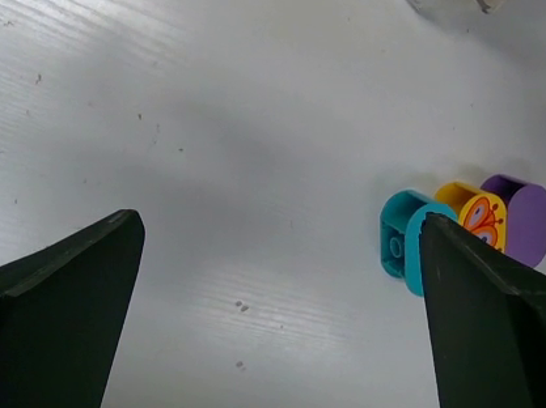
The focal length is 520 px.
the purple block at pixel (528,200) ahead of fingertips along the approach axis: 0.117 metres.
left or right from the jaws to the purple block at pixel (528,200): Right.
